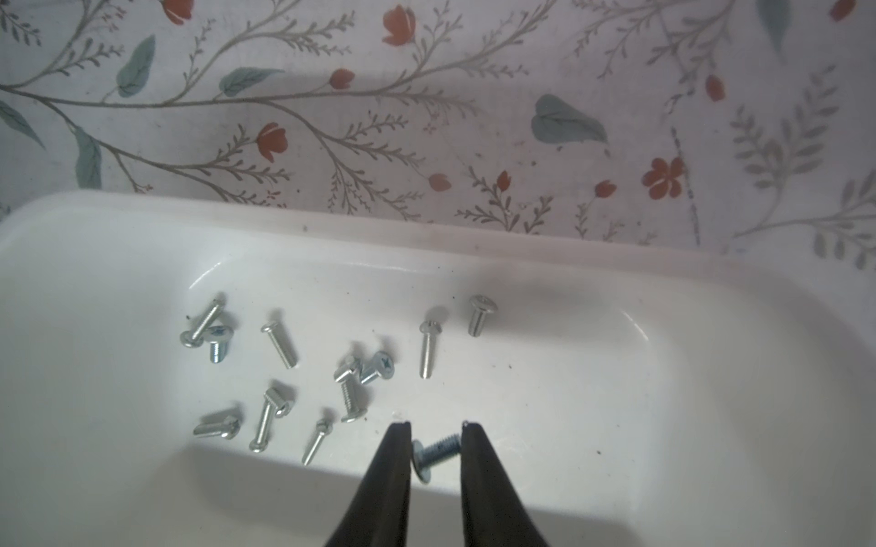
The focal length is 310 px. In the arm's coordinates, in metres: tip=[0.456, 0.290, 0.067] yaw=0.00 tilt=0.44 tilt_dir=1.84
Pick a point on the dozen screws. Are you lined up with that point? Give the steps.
Dozen screws: at (279, 344)
Going straight down, the gripper lands at: (448, 383)
Offset right in the picture ≈ -0.080 m
Offset up in the picture ≈ 0.014 m
Picture right, in the arm's axes = (cos(yaw), sin(yaw)) = (cos(0.00), sin(0.00)) = (1.000, 0.000)
Picture up, in the arm's axes = (-sin(yaw), cos(yaw)) = (0.000, 1.000)
Move = offset right × picture right + offset up × picture up = -0.080 × (1.000, 0.000) + 0.014 × (0.000, 1.000) = (-0.080, 0.014) m
Goal = tip + move = (0.456, 0.290) + (-0.080, 0.014) = (0.376, 0.304) m
Distance to move = √((-0.080)² + 0.014²) = 0.081 m
Lined up (within 0.02 m)? 0.081 ≥ 0.02, so no
